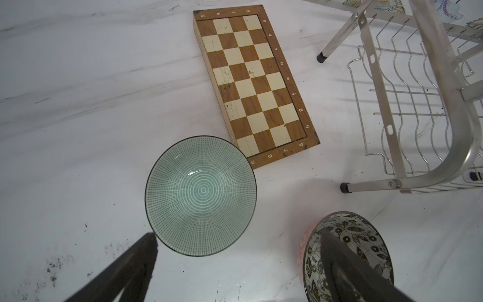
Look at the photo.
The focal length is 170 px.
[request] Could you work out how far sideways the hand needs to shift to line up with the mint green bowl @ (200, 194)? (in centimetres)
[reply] left by 4.7
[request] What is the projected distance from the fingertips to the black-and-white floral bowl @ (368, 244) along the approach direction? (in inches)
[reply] 3.2
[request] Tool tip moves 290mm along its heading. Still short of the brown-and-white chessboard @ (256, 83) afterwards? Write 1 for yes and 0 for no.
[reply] 0
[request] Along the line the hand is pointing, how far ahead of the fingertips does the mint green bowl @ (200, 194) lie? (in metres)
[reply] 0.110
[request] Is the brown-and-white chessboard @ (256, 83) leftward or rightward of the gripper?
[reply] right
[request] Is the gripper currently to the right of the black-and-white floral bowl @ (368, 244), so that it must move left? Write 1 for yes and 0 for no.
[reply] 0
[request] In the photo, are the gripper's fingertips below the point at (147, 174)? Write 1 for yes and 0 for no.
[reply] 1
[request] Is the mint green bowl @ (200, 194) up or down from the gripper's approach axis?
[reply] down
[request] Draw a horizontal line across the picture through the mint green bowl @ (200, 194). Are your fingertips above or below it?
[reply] below
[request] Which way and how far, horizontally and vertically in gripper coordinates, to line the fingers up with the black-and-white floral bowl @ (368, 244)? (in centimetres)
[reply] right by 17.0, then down by 11.8
